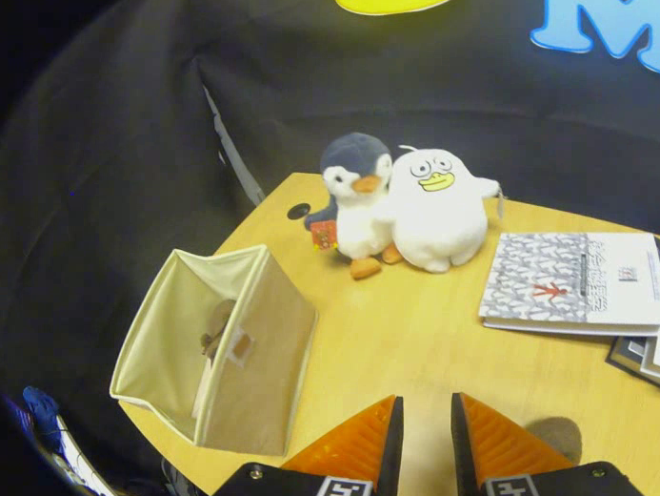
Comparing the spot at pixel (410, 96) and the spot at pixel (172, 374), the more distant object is the spot at pixel (410, 96).
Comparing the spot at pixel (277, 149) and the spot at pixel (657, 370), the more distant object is the spot at pixel (277, 149).
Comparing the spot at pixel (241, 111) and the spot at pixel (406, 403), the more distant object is the spot at pixel (241, 111).
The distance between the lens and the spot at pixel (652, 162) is 32.5 cm.
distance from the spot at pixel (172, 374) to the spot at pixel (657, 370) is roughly 67.0 cm
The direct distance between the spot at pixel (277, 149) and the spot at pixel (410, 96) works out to 46.9 cm.
